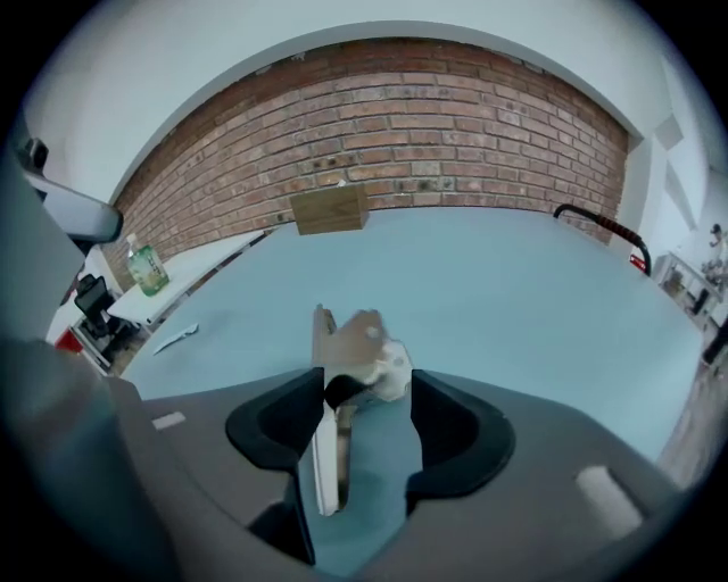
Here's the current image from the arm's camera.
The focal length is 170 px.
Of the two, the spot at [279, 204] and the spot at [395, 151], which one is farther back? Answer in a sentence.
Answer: The spot at [279, 204] lies farther out.
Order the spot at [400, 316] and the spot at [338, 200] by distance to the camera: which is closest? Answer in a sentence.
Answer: The spot at [400, 316] is nearer the lens.
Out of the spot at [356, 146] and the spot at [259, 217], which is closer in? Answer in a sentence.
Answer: The spot at [356, 146] sits closer.
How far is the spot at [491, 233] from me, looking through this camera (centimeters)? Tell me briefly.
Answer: Approximately 34 cm.
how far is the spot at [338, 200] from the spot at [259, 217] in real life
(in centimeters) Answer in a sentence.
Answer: My estimate is 49 cm.
